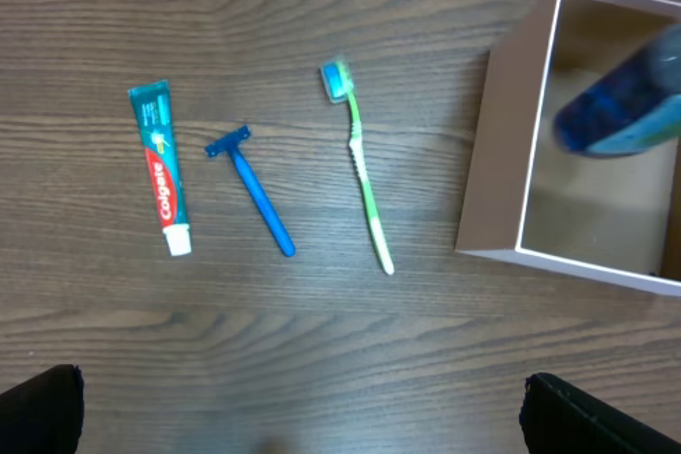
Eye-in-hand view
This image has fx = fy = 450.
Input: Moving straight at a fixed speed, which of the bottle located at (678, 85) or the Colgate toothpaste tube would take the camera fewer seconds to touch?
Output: The bottle
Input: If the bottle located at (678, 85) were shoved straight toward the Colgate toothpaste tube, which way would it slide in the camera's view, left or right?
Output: Left
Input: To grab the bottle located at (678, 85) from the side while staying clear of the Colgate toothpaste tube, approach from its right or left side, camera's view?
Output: Right
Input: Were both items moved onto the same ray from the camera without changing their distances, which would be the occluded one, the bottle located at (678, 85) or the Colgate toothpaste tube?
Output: The Colgate toothpaste tube
